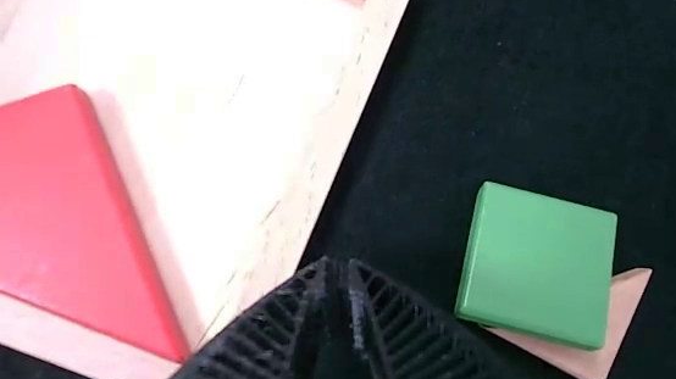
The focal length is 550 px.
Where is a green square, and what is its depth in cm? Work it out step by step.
Position in the image: (539, 263)
Endpoints: (466, 248), (610, 283)
Apparent span = sqrt((610 - 466)**2 + (283 - 248)**2) = 148 px
Actual span ~ 3.6 cm
Distance from the camera = focal length * actual span / apparent span = 550 * 3.6 / 148 = 13.4 cm
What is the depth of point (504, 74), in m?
0.151
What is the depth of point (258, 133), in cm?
13.9
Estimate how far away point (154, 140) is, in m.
0.135
